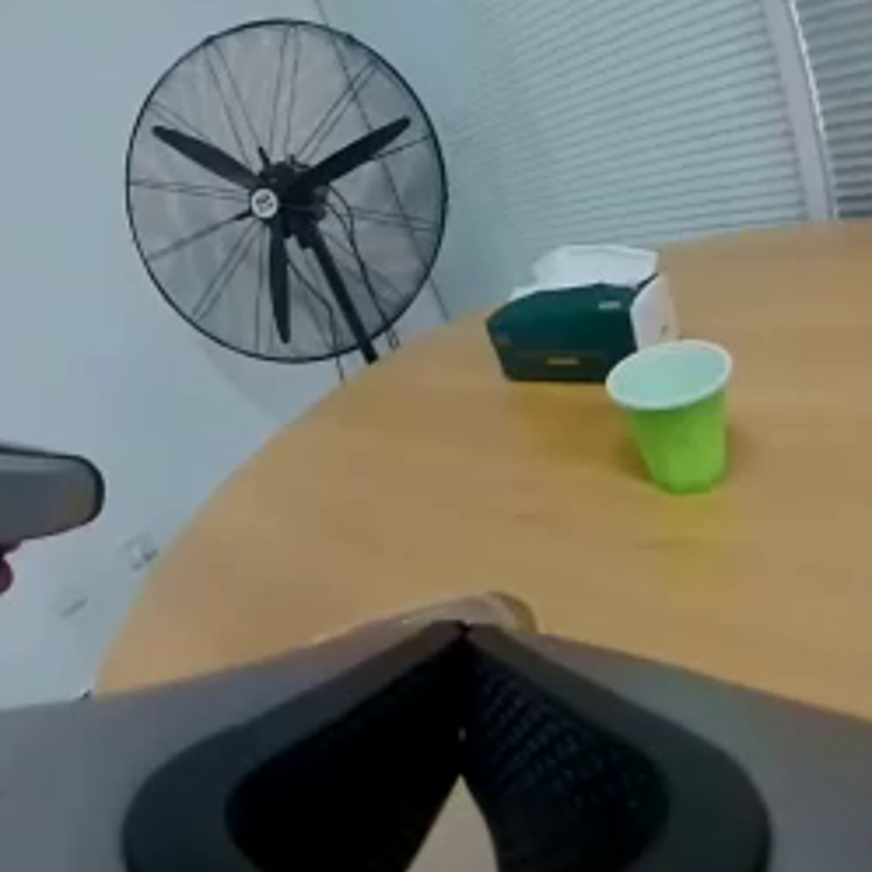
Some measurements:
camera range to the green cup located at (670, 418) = 0.281 m
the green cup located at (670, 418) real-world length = 0.096 m
